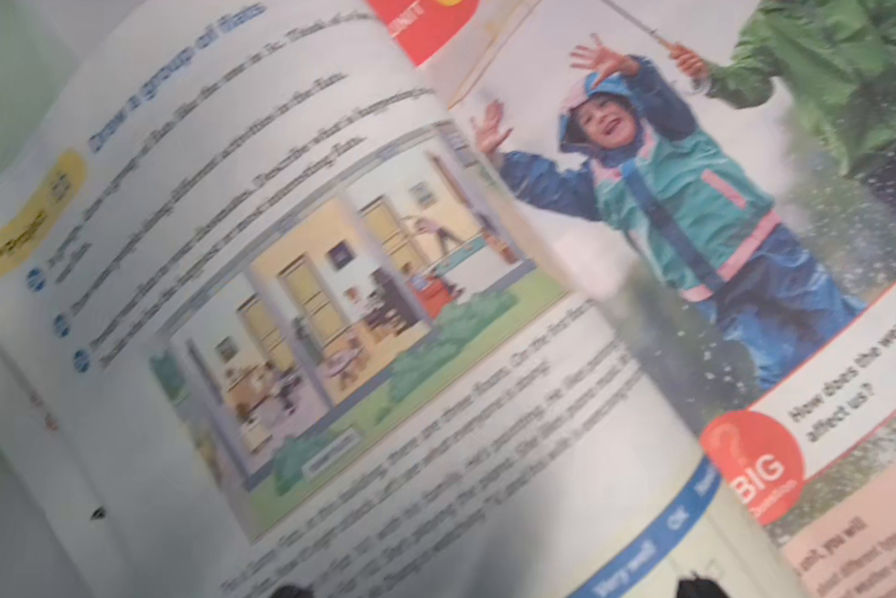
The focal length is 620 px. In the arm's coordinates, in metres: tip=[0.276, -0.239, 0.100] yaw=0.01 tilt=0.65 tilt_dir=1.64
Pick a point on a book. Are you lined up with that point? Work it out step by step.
Book: pixel (547, 274)
Spot straight below the gripper: (512, 488)
Gap right in the picture ≈ 0.011 m
Gap up in the picture ≈ 0.052 m
Picture right, in the arm's axes = (cos(yaw), sin(yaw)) = (cos(0.01), sin(0.01)) = (1.000, 0.010)
Picture up, in the arm's axes = (-sin(yaw), cos(yaw)) = (-0.010, 1.000)
Move = gap right · picture right + gap up · picture up = 0.011 · (1.000, 0.010) + 0.052 · (-0.010, 1.000) = (0.010, 0.052) m
Target = tip + move = (0.276, -0.239) + (0.010, 0.052) = (0.286, -0.187) m
Distance to move = √(0.010² + 0.052²) = 0.053 m
Lined up (within 0.02 m)? 0.053 ≥ 0.02, so no
